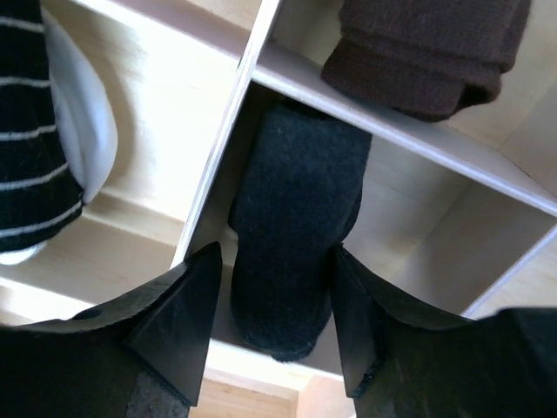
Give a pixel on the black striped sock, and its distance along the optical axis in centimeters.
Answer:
(35, 157), 11.0 centimeters

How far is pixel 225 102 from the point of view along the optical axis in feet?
0.444

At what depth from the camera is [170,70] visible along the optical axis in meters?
0.130

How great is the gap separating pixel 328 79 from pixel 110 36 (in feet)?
0.275

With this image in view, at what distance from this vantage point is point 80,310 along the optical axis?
0.445 ft

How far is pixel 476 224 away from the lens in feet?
0.462

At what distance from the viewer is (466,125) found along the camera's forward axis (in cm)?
13.9

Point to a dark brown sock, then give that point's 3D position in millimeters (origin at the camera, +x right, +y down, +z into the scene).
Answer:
(426,43), at (32, -38, 78)

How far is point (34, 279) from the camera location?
132 mm

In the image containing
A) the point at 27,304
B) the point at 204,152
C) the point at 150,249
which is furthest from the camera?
the point at 27,304

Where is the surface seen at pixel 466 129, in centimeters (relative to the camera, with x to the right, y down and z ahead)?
(7.4, -3.2, 13.9)

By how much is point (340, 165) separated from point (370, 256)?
0.263 feet

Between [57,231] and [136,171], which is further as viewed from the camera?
[136,171]

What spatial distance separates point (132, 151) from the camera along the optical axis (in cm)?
14.8

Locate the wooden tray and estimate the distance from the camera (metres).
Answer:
(251, 65), 0.085 metres

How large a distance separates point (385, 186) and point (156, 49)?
109 mm

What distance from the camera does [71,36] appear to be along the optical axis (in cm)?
12.3

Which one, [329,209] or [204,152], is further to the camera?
[204,152]

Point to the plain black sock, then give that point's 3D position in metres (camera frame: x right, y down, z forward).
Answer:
(296, 225), at (0.004, 0.006, 0.120)

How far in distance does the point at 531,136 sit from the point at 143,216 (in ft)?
0.561

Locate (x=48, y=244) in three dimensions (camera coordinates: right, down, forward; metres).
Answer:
(-0.102, 0.016, 0.145)
